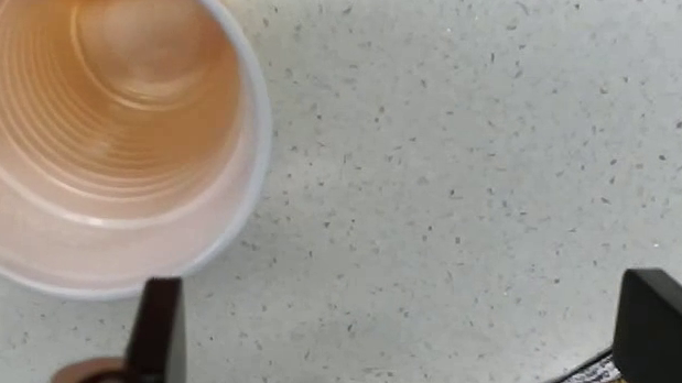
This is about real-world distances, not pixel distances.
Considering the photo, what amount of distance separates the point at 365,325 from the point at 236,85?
0.121 meters

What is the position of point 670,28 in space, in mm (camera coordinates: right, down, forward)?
(117, -59, 307)

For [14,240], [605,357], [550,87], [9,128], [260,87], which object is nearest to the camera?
[260,87]

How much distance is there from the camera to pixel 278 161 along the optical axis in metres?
0.317

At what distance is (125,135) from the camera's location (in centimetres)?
27.8

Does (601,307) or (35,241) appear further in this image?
(601,307)

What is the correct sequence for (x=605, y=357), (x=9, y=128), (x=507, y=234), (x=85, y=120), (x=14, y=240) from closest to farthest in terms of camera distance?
(x=14, y=240)
(x=9, y=128)
(x=85, y=120)
(x=507, y=234)
(x=605, y=357)

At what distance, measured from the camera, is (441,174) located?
32.3cm

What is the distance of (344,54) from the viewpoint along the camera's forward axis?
0.992 feet

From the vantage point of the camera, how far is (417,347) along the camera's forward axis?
1.158ft

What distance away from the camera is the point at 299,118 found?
31.1cm

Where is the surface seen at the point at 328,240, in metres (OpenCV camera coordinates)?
(-0.006, 0.020, 0.331)

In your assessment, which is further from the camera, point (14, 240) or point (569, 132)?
point (569, 132)

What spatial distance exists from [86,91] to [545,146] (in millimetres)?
175

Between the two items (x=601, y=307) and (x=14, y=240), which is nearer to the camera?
(x=14, y=240)

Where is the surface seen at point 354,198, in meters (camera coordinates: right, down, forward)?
(0.005, 0.003, 0.325)

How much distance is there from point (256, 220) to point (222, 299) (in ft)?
0.132

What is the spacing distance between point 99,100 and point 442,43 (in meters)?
0.128

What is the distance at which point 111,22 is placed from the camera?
0.949ft

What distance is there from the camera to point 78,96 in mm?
280

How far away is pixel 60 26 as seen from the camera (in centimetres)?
27.4

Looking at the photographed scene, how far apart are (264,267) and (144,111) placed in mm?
84
